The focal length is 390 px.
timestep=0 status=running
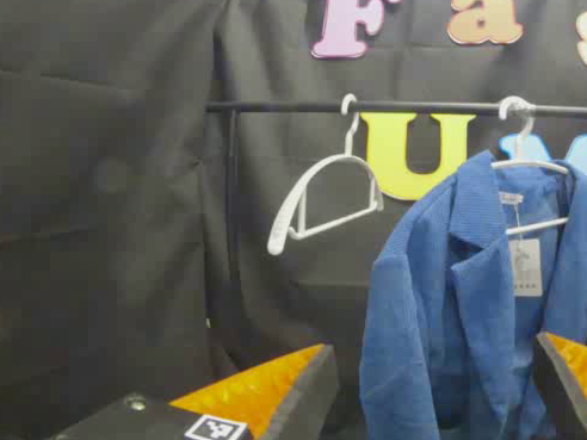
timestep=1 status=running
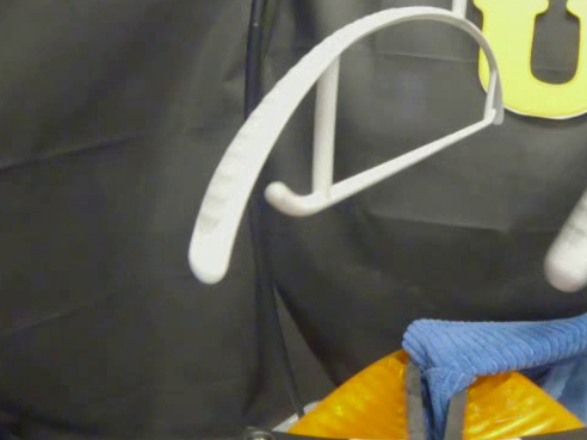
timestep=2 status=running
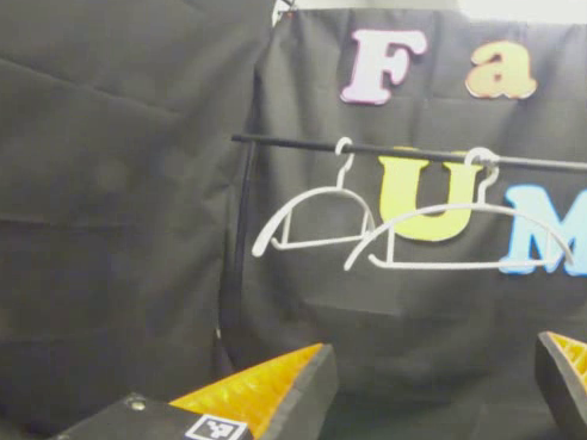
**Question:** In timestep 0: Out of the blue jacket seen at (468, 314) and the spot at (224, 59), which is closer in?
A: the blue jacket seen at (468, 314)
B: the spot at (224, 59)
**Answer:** A

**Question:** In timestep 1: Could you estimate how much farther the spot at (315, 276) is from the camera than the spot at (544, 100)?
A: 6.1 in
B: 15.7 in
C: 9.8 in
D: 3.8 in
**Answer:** B

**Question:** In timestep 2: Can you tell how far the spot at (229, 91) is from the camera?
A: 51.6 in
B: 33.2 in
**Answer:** A

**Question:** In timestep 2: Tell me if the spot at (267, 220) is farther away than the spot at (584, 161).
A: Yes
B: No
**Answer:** A

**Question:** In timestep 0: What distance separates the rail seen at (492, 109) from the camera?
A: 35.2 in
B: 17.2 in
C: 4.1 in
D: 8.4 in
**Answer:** B

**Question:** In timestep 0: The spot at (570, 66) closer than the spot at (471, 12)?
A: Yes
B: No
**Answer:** A

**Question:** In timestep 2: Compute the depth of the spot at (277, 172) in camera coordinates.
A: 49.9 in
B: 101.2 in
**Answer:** A

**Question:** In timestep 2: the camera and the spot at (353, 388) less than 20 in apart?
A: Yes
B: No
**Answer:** B

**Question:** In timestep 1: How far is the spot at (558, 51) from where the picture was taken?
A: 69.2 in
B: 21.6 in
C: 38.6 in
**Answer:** B

